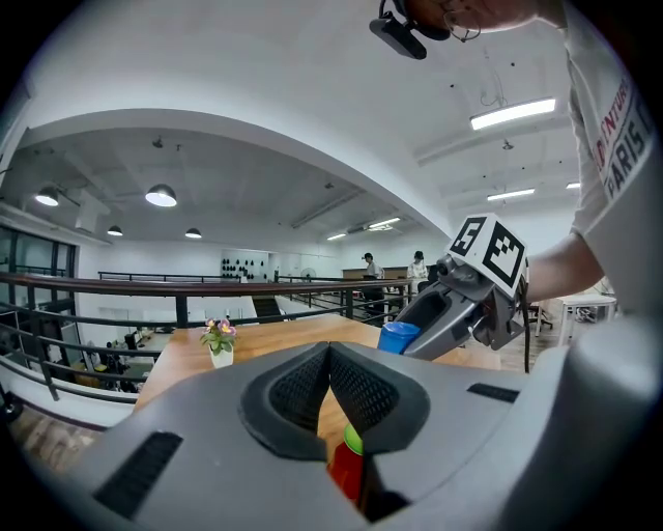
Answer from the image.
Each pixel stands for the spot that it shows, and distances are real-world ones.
Pixel column 452, row 195 and pixel column 206, row 215 sit about 6.47 m from each other.
The camera is separated from pixel column 201, row 326 by 0.69 m.
The 3D distance between pixel column 461, row 213 and pixel column 291, row 289 comes to 5.00 m.
The range from the camera to pixel column 291, row 289 is 1.02 m.
When pixel column 185, row 308 and pixel column 457, row 179 are compared by camera distance, the farther is pixel column 457, row 179.
Of pixel column 452, row 195 and pixel column 206, row 215, the shallower in depth is pixel column 452, row 195.
